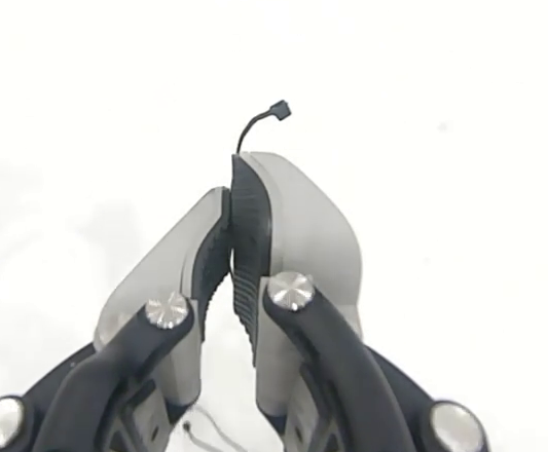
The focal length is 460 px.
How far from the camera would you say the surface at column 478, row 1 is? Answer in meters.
0.382 meters
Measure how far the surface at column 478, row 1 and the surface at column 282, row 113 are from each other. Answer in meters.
0.196 meters
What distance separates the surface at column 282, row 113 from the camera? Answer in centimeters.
34.8 centimeters
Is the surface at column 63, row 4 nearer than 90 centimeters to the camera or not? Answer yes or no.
yes
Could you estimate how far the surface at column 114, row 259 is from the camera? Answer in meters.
0.326 meters
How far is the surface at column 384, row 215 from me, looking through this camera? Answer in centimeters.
33.2 centimeters
